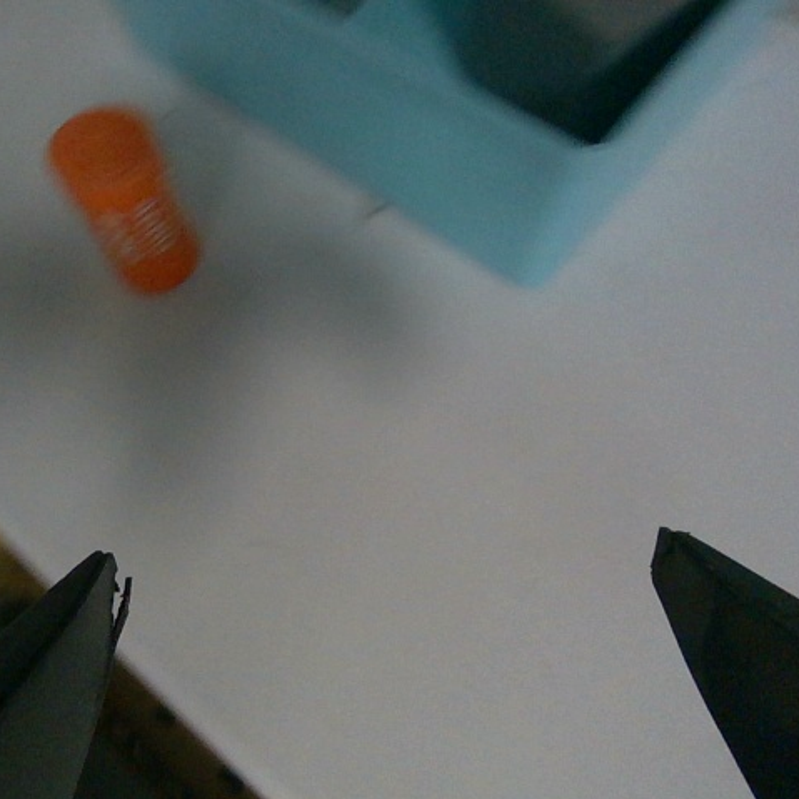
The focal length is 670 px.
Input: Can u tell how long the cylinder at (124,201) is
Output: 93 millimeters
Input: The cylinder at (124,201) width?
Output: 40 millimeters
